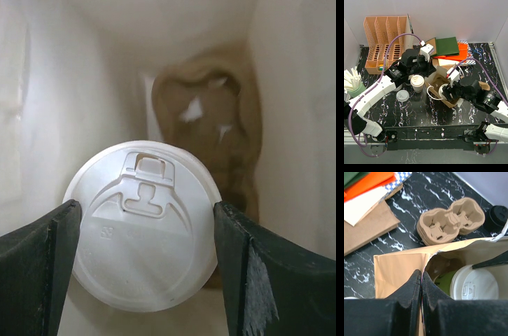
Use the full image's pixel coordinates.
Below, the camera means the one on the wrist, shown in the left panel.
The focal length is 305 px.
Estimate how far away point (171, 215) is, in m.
0.150
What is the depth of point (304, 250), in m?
0.085
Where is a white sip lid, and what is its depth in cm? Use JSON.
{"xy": [141, 245], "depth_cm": 15.1}
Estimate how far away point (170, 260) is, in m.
0.150
